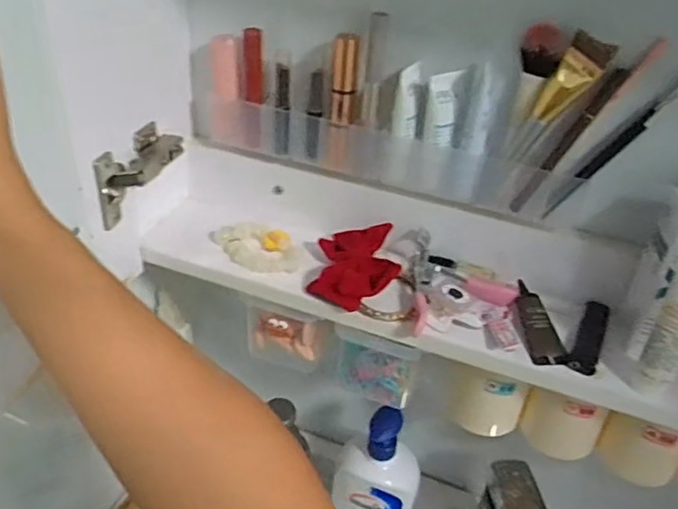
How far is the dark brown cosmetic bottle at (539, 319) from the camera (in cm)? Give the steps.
Endpoints: (518, 280), (561, 365)
Physical size ≈ 7.3 cm
Apparent size = √((561 - 518)² + (365 - 280)²) = 95 px
Focal length ≈ 620 px
Distance from the camera = focal length × physical size / apparent size = 620 × 7.3 / 95 = 47.6 cm
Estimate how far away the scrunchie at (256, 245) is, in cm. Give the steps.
Endpoints: (209, 236), (303, 257)
Physical size ≈ 8.4 cm
Apparent size = √((303 - 209)² + (257 - 236)²) = 96 px
Distance from the camera = focal length × physical size / apparent size = 620 × 8.4 / 96 = 54.2 cm
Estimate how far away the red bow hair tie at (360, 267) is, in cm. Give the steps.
Endpoints: (307, 293), (392, 224)
Physical size ≈ 8.9 cm
Apparent size = √((392 - 307)² + (293 - 224)²) = 109 px
Distance from the camera = focal length × physical size / apparent size = 620 × 8.9 / 109 = 50.6 cm
